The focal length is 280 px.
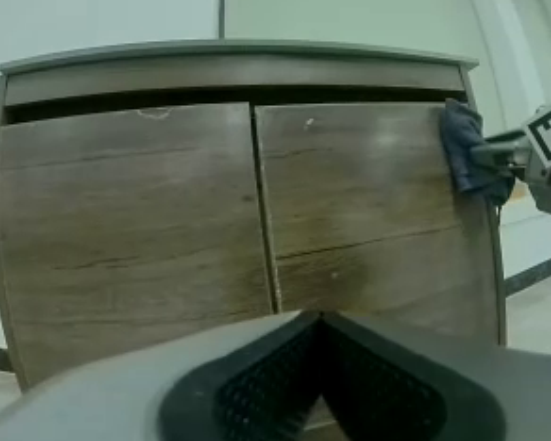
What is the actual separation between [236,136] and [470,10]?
1853mm

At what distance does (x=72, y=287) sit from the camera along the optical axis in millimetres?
326

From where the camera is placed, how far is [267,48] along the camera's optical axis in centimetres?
34.1

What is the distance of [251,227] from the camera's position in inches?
13.97

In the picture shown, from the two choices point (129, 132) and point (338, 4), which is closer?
point (129, 132)

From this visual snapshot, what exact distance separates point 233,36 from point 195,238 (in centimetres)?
107.3

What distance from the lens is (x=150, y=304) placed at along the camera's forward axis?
0.34m

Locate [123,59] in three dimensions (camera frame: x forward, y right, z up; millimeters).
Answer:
(325, -210, 207)

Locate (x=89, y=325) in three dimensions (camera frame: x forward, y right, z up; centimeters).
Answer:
(32.9, -23.3, -13.6)

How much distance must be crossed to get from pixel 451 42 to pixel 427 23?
0.18 meters

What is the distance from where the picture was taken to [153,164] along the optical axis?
338 millimetres

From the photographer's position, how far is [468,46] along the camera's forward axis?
1.18 meters

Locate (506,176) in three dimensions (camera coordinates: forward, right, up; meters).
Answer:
(0.336, 0.340, 0.056)

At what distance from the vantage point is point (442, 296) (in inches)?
15.18

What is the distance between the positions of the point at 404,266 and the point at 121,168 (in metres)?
0.40

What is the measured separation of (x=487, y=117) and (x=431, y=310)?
1390 mm

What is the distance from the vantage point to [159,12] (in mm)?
820

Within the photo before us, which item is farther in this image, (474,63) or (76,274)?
(474,63)

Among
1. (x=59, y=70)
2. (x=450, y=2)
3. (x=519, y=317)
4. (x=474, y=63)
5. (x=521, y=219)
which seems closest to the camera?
(x=59, y=70)

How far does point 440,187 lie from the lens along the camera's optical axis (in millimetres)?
385

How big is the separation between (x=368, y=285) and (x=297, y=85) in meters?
0.29

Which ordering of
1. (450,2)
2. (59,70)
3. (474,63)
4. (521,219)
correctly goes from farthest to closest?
(450,2), (521,219), (474,63), (59,70)

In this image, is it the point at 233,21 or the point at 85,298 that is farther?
the point at 233,21
